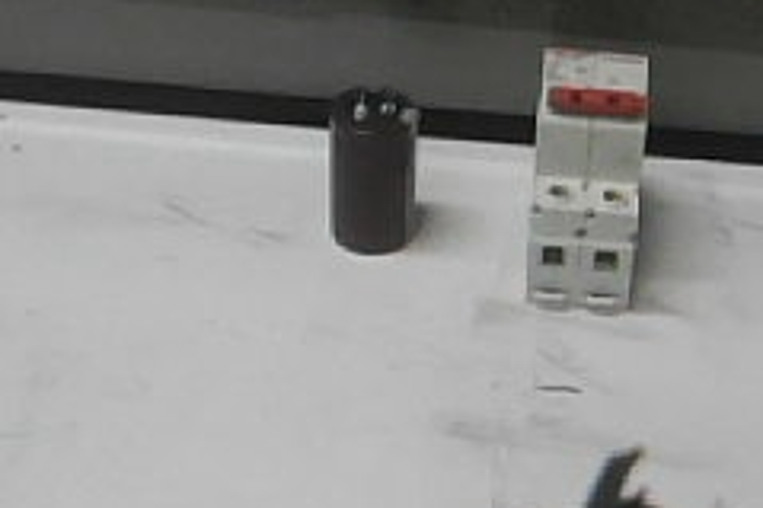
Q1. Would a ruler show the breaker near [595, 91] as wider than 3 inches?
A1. nope

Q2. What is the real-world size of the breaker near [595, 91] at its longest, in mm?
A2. It comes to about 85 millimeters.

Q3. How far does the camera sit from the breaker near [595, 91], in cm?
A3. Looks like 50.3 centimeters.

